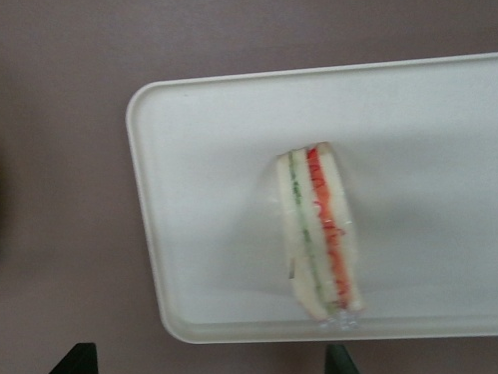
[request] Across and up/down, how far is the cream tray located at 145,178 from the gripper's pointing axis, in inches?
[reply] You'd move 3.1 inches left and 2.4 inches up.
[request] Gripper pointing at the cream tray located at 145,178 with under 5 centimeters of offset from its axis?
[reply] no
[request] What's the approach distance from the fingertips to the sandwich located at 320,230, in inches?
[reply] It's 6.3 inches.
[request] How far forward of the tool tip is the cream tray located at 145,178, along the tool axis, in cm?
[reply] 21.4 centimeters along the approach axis.
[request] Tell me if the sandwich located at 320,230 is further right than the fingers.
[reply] yes
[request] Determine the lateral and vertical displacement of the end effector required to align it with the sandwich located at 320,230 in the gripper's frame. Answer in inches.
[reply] Move 3.0 inches right and 0.8 inches up.
